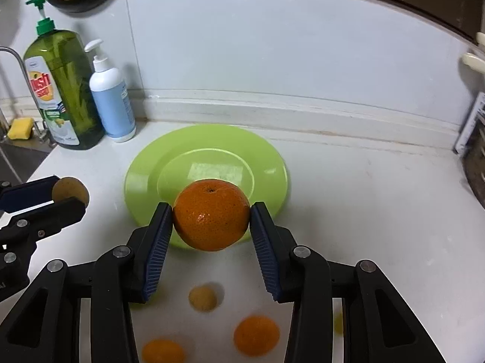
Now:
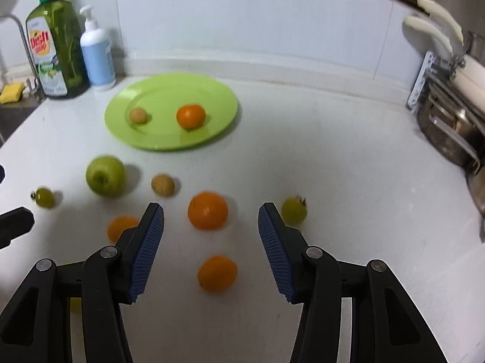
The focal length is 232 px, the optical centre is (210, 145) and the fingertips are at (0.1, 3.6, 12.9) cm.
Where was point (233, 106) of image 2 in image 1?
[279, 170]
